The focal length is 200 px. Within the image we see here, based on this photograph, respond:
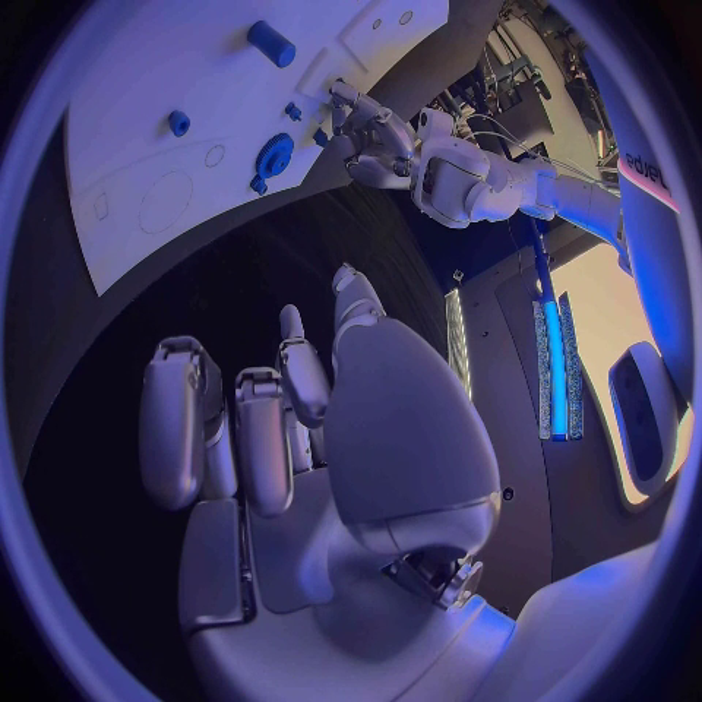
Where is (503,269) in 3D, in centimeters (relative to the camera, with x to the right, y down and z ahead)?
(198.7, -81.3, 193.0)

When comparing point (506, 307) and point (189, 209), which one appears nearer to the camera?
point (189, 209)

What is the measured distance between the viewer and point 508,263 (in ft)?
6.325

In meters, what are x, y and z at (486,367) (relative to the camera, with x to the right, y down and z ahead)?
(1.275, 0.125, 1.521)

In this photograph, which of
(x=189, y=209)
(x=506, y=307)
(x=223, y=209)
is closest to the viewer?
(x=189, y=209)

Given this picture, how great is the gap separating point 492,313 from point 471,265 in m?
0.684

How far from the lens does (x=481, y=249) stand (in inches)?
80.30

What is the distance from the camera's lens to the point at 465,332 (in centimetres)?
188.3

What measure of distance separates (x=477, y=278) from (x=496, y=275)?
0.256m

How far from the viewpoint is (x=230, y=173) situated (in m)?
0.184

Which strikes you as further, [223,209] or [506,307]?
[506,307]

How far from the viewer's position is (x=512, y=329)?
1.510m

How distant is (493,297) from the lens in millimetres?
1848

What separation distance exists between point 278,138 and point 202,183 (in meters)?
0.110

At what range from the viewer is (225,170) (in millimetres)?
174

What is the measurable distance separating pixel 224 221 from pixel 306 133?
0.186 metres

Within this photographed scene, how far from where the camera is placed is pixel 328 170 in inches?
18.28

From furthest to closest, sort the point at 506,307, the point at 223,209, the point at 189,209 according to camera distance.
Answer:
the point at 506,307, the point at 223,209, the point at 189,209

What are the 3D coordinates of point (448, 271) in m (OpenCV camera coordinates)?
(1.317, -0.815, 2.255)

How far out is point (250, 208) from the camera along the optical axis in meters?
0.330

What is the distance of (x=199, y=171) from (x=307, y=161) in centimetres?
24.7

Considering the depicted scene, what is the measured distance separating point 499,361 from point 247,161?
1.988 metres
